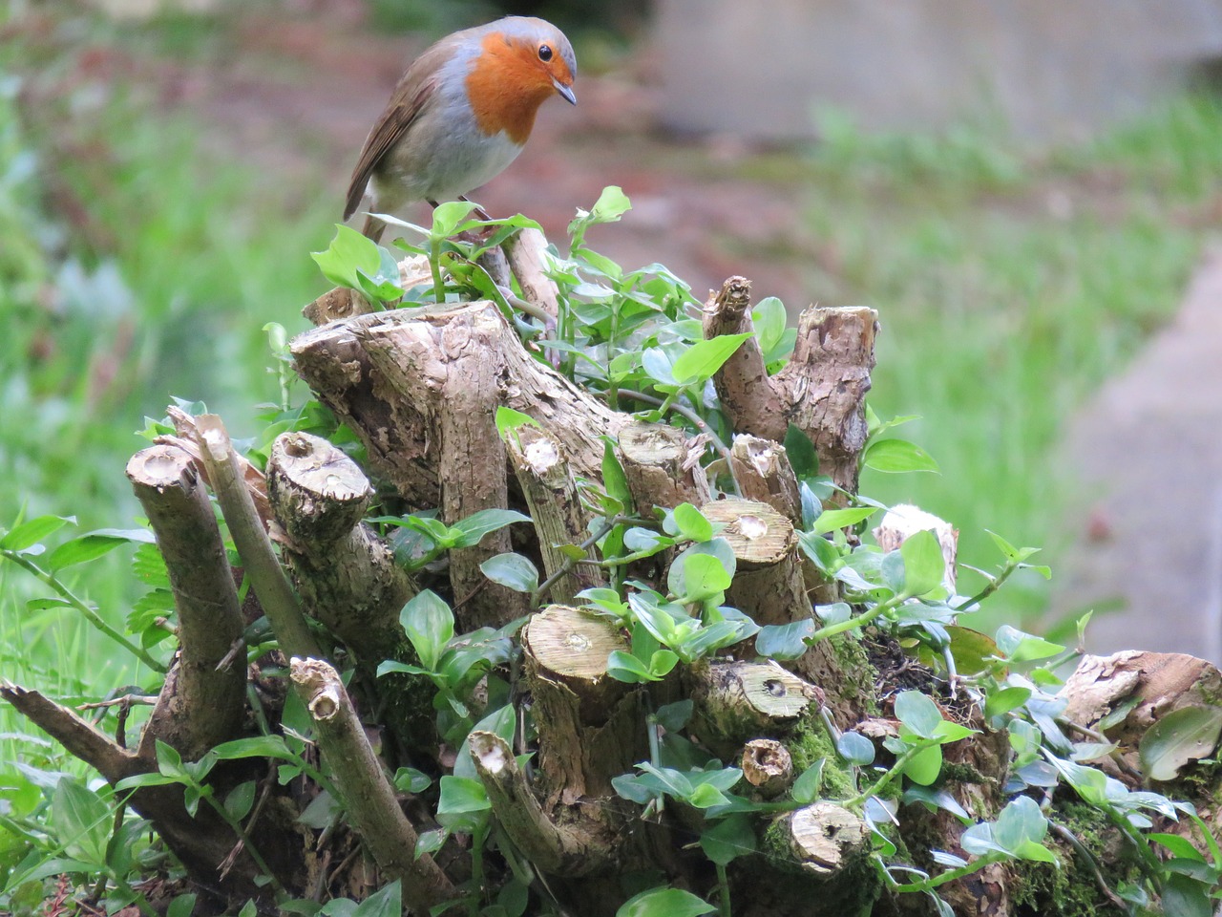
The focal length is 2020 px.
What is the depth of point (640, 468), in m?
0.775
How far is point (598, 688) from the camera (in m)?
0.748
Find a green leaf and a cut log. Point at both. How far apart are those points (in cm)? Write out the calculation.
Green leaf: pixel (95, 545), depth: about 80.3 cm
Cut log: pixel (196, 604), depth: about 78.3 cm
Offset in the image plane: about 4.9 cm
Depth offset = 80.3 - 78.3 = 2.0 cm
Straight-line distance = sqrt(offset in the image plane^2 + depth offset^2) = sqrt(4.9^2 + 2.0^2) = 5.3 cm
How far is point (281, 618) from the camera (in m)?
0.791
